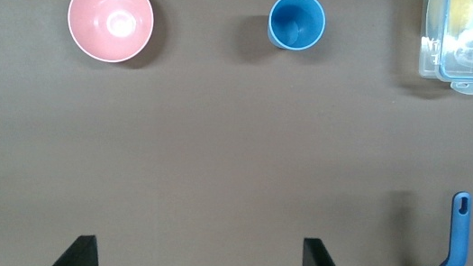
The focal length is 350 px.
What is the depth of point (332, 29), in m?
0.613
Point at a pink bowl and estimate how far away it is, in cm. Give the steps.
Location: (111, 18)
Opposite edges: (68, 18), (152, 18)
Apparent size = 152 - 68 = 84 px
Real size ~ 13.2 cm
Depth = focal length * real size / apparent size = 350 * 13.2 / 84 = 55.0 cm
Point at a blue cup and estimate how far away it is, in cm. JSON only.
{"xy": [297, 20], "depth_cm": 59.3}
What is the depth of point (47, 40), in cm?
60.3
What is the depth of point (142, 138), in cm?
62.2
